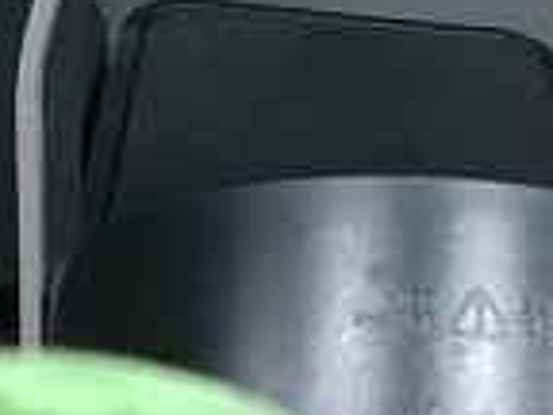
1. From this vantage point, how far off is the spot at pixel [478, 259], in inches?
It's about 5.2 inches away.
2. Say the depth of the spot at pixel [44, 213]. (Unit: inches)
Its depth is about 6.9 inches.
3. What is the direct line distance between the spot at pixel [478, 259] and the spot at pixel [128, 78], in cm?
Roughly 17.4 centimeters.
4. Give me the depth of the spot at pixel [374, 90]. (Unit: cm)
About 29.9 centimeters.
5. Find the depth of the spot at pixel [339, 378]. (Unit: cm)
About 12.8 centimeters from the camera.
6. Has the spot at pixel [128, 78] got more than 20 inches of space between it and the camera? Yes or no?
no
